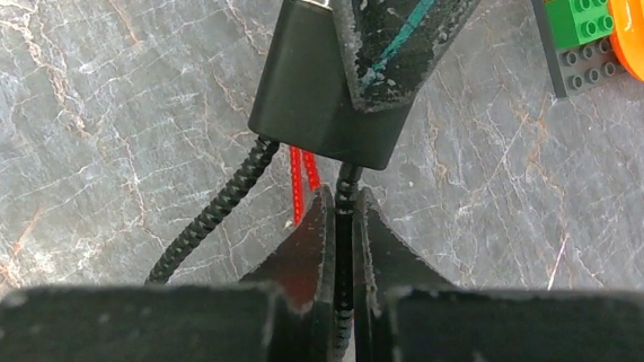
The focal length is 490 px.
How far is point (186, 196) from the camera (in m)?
0.234
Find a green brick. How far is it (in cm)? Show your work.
Pixel: (578, 12)
Endpoints: (551, 25), (608, 10)
Size in pixels = √((608 - 551)² + (25 - 10)²) = 59 px
Real size ≈ 3.7 cm
Distance from the camera = focal length × real size / size in pixels = 490 × 3.7 / 59 = 30.7 cm
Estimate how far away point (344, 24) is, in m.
0.094
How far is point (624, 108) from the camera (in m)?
0.354
